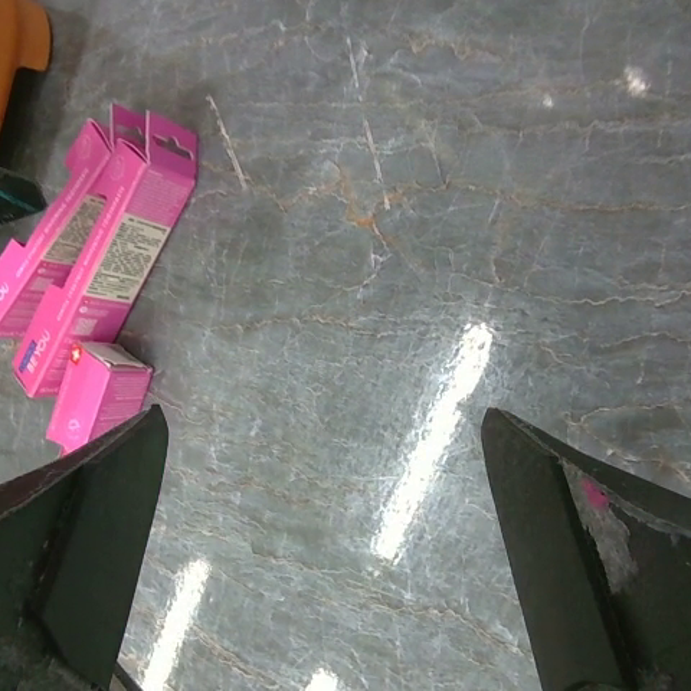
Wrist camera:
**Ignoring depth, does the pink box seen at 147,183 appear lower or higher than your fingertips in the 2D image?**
In the 2D image, the pink box seen at 147,183 appears higher than the fingertips.

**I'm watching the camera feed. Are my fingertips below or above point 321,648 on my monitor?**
The fingertips appear above point 321,648 in the image.

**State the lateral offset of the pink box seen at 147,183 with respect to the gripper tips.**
Should be 3.8 in left.

